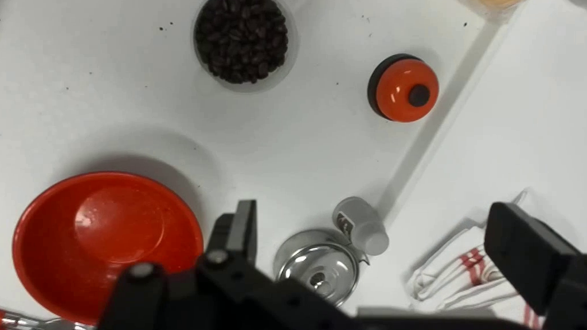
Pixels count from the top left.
Of the cup at (241, 35) and the grey shaker at (360, 224), which lies nearer to the camera?
(a) the cup
(b) the grey shaker
Answer:
a
what is distance of the orange bell at (406, 89) to the camera
(a) 0.221 meters
(b) 0.405 meters
Answer:
b
Between the grey shaker at (360, 224) and the orange bell at (406, 89), what's the distance?
(a) 0.145 meters
(b) 0.251 meters
Answer:
a
ok so the spot at (110, 209) and the spot at (519, 187), which one is further away from the camera in this shot
(a) the spot at (110, 209)
(b) the spot at (519, 187)
Answer:
b
Range to the spot at (194, 216)?
(a) 2.299 meters
(b) 0.423 meters
(c) 0.743 meters
(d) 1.307 meters
Answer:
b
Of the spot at (568, 286) and the spot at (10, 10), which sits deeper in the scene?
(a) the spot at (10, 10)
(b) the spot at (568, 286)
Answer:
a
What is the depth value of the spot at (298, 92)?
(a) 0.423 meters
(b) 0.758 meters
Answer:
a
